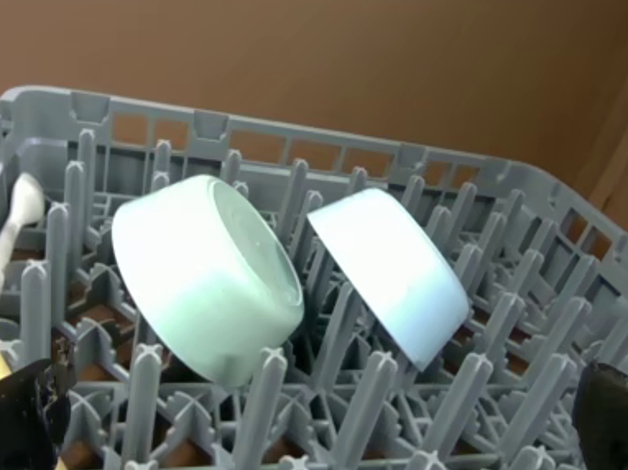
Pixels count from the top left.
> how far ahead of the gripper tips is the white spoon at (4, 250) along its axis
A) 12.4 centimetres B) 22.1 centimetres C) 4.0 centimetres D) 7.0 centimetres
B
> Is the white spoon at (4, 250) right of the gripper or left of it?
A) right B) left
B
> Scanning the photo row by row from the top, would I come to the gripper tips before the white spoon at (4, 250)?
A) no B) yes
A
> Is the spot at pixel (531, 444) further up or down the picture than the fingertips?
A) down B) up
A
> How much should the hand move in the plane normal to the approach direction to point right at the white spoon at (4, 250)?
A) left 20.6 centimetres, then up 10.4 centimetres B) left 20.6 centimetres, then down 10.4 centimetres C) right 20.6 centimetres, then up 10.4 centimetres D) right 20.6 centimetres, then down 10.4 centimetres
B
